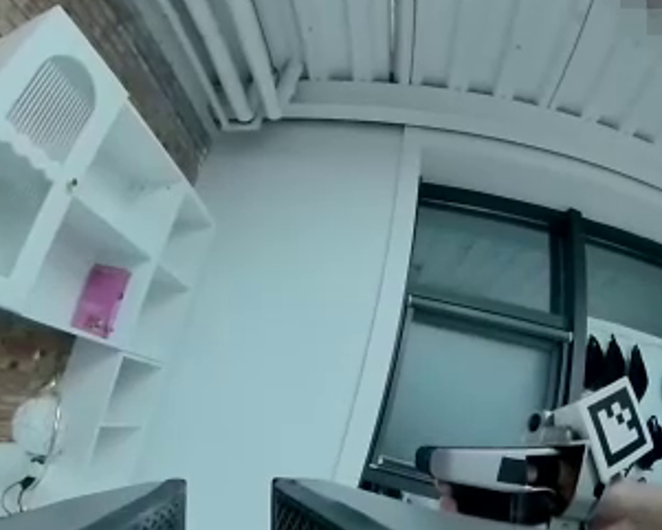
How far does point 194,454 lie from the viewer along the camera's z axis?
1.088 m

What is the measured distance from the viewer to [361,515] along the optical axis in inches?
3.10

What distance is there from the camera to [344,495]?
92mm

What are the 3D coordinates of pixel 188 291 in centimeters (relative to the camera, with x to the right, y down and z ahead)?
(-57.6, 9.9, 126.1)

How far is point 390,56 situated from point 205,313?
5.462 feet

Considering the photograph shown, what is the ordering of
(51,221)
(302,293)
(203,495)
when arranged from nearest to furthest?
(51,221), (203,495), (302,293)

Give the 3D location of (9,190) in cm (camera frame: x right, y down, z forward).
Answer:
(-63.1, -18.6, 47.5)

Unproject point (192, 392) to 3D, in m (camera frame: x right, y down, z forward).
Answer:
(-0.551, 0.522, 1.202)

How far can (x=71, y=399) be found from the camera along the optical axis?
810 mm

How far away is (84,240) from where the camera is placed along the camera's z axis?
36.50 inches

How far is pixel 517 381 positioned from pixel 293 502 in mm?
1864

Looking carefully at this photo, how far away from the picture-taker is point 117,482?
90.2 centimetres

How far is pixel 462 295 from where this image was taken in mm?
1733

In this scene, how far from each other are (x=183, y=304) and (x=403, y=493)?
4.195ft

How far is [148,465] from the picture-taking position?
104.1 cm

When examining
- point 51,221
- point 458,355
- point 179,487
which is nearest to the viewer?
point 179,487

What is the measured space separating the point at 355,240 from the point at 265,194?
0.523 meters

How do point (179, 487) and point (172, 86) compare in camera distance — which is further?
point (172, 86)

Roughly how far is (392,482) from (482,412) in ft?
1.848

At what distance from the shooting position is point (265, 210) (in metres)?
1.647

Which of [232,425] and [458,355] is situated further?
[458,355]

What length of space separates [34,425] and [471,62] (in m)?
2.303
